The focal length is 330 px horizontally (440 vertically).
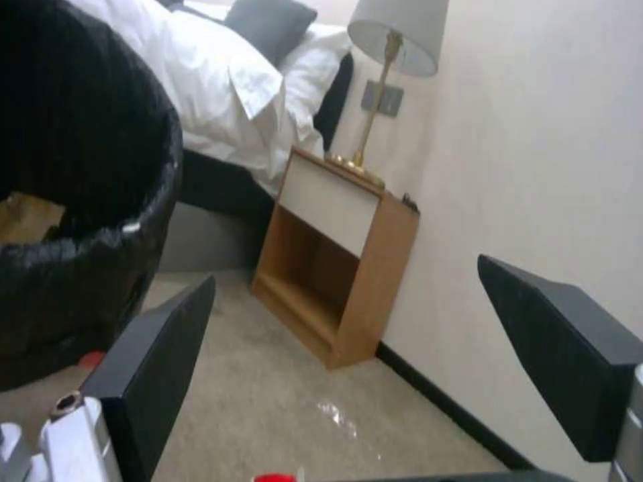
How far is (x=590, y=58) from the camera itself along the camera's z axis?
37.91 inches

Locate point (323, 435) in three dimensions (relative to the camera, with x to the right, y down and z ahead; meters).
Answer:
(0.004, 0.329, 0.744)

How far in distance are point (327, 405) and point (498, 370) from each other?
0.574 meters

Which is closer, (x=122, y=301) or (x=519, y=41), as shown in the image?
(x=122, y=301)

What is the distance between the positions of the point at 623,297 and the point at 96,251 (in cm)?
117.8

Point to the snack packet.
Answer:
[276, 477]

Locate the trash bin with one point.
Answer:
[80,221]

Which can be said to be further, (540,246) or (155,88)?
(540,246)

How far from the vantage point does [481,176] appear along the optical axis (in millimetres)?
1115

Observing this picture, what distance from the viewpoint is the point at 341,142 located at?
4.748 feet

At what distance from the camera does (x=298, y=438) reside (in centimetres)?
70.0

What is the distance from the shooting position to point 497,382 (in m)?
1.036

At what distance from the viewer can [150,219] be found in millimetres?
330

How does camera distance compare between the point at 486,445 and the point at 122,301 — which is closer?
the point at 122,301

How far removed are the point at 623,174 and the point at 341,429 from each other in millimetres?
929

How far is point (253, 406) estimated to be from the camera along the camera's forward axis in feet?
2.365

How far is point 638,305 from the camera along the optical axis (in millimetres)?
864

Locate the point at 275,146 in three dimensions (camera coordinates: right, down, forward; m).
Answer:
(-0.147, -0.226, 1.053)

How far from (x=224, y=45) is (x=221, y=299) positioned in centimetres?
58.9
